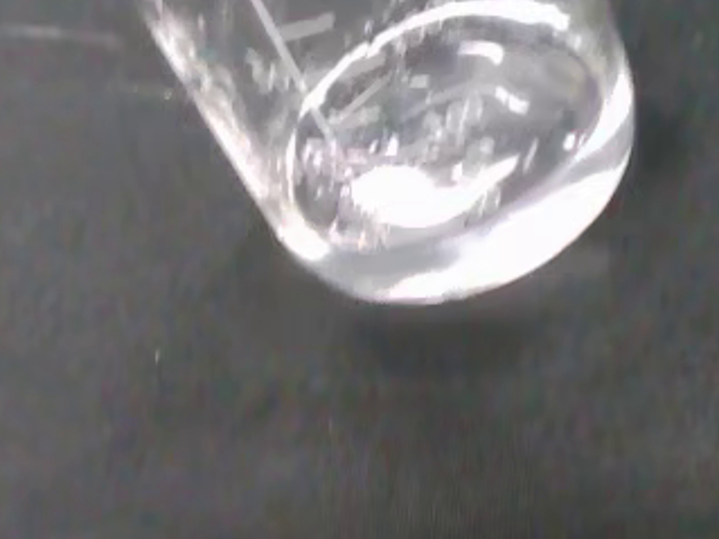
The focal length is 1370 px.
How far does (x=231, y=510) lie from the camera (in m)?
0.218

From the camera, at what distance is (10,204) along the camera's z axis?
29.1 centimetres

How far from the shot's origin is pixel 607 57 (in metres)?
0.227

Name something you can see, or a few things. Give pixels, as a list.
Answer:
- graduated beaker [429,62]

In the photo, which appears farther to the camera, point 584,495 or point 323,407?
point 323,407

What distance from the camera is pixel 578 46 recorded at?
221mm

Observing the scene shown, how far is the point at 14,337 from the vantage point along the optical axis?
263mm

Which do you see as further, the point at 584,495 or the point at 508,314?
the point at 508,314

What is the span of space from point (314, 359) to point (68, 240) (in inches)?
2.78

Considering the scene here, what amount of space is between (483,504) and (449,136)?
57 millimetres

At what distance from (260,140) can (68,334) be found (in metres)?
0.064

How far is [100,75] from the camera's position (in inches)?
12.13

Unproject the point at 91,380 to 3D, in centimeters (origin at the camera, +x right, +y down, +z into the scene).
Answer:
(-4.9, 2.0, 24.8)

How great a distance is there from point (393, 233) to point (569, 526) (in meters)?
0.056

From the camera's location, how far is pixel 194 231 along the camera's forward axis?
263 mm

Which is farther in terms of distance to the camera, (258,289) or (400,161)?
(258,289)

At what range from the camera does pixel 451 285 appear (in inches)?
8.95

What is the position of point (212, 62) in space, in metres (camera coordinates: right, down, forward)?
(-0.022, -0.031, 0.208)
